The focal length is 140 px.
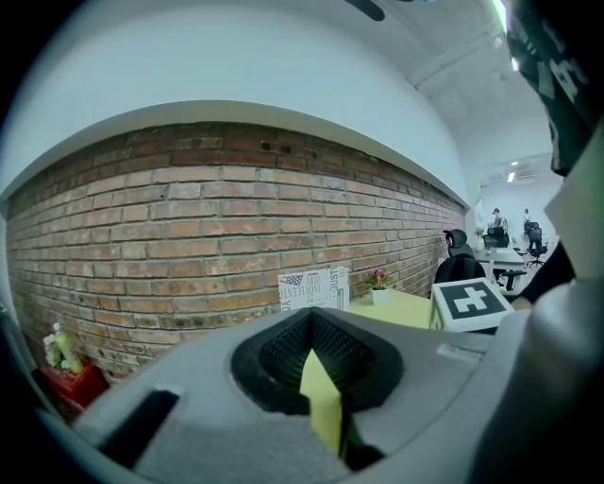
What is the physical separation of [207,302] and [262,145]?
564mm

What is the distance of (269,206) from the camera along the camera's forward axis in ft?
1.50

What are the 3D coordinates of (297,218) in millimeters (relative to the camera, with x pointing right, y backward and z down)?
(-27, -495, -76)

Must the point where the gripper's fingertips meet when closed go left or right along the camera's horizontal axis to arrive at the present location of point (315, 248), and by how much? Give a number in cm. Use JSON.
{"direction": "right", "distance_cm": 2.9}

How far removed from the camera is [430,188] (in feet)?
3.20

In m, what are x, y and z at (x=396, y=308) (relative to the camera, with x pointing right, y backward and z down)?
(0.347, -0.458, 0.260)

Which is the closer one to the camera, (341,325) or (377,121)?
(341,325)

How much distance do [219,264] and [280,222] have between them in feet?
0.77

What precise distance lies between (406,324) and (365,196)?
55.1cm

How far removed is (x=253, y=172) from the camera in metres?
0.43

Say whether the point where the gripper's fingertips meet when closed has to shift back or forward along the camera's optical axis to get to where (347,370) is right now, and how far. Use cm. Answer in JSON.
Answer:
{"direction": "back", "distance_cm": 4.4}

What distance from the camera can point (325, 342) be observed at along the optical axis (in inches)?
3.40

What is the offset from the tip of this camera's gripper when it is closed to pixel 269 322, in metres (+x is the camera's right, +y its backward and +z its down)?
(-0.032, 0.025, 0.001)

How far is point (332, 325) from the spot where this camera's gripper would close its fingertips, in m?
0.03

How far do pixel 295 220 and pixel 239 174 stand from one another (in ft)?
0.81

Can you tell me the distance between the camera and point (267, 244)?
45.2 cm

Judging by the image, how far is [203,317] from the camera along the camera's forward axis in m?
0.36

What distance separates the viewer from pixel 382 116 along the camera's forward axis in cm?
52.2

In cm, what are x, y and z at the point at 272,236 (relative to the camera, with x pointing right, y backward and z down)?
(-10.9, -45.9, -1.2)

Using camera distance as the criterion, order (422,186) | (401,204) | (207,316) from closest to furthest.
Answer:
(207,316), (401,204), (422,186)

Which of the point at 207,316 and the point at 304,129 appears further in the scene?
the point at 304,129

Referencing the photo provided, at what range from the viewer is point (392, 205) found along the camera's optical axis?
0.71 meters

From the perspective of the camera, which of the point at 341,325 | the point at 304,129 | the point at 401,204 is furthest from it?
the point at 401,204

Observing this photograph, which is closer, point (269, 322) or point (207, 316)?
point (269, 322)

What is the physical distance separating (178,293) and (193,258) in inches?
4.87

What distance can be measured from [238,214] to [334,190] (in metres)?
0.38

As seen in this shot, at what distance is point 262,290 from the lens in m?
0.44
